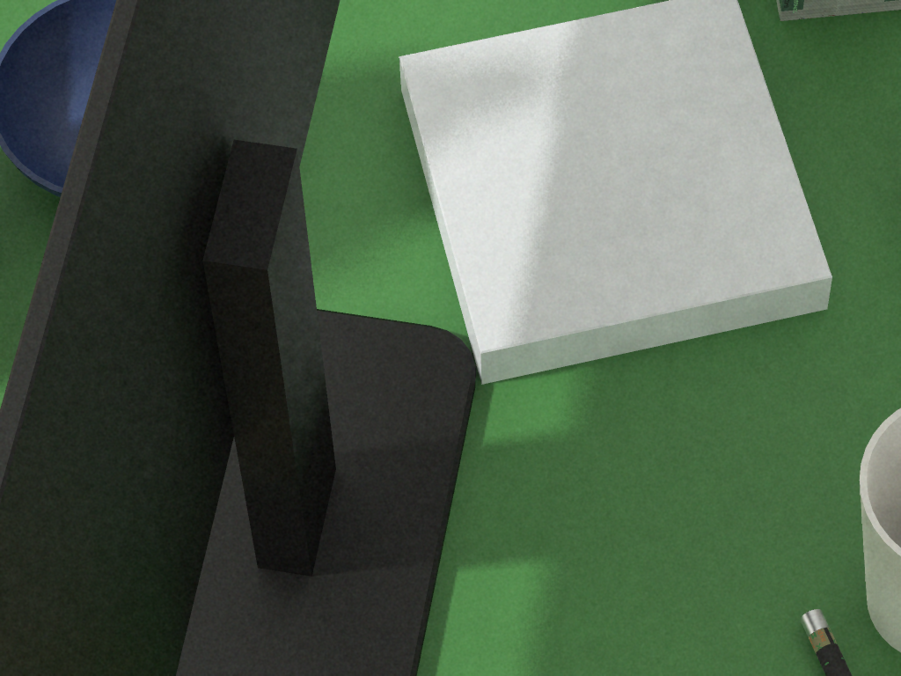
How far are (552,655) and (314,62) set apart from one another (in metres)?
0.28

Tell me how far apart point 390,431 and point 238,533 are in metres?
0.09

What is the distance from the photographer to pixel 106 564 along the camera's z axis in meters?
1.12

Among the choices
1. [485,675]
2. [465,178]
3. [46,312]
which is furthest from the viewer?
[465,178]

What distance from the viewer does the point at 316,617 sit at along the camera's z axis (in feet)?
4.69

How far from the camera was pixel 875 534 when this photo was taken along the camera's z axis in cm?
133.1

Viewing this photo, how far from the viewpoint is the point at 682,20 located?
1558 millimetres

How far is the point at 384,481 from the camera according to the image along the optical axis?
1462 mm

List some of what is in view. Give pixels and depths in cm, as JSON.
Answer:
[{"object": "battery", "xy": [824, 643], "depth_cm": 141.6}]

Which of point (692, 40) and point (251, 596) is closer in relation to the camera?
point (251, 596)

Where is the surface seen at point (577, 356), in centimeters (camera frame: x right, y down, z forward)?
(5.9, 0.9, 149.4)

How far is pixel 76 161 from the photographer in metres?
1.01

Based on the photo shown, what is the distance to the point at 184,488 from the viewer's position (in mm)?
1245

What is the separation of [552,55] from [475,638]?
29.7 cm

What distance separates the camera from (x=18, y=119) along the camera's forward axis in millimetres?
1556

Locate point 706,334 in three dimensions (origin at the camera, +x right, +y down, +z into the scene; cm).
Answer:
(12.0, -0.2, 150.4)

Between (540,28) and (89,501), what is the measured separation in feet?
1.79
